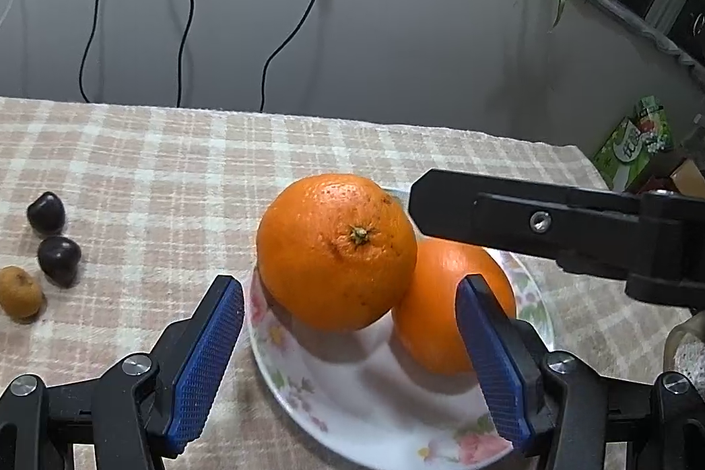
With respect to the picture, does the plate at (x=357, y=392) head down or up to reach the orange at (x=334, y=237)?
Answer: up
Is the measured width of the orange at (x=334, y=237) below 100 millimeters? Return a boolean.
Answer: true
